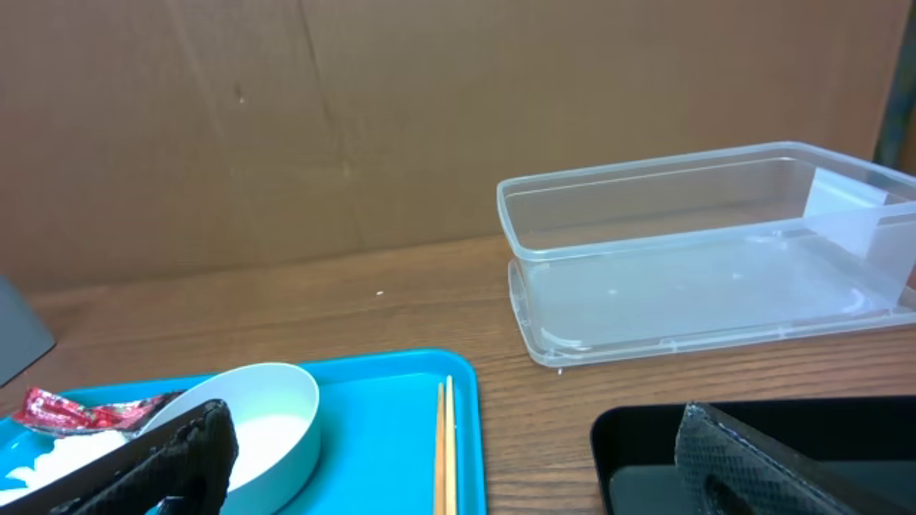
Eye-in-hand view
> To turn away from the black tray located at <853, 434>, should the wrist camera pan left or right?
left
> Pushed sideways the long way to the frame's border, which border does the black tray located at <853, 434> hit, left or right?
left
